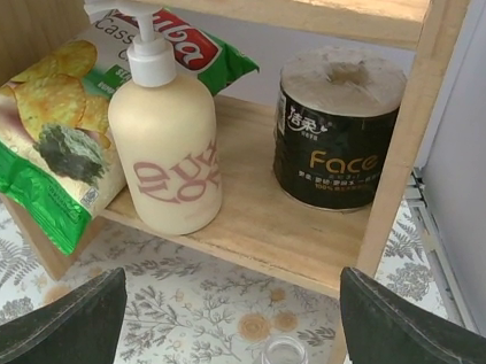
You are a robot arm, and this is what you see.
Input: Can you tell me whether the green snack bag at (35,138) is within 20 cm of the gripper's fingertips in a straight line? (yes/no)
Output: no
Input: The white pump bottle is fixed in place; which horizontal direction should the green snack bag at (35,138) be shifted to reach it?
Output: right
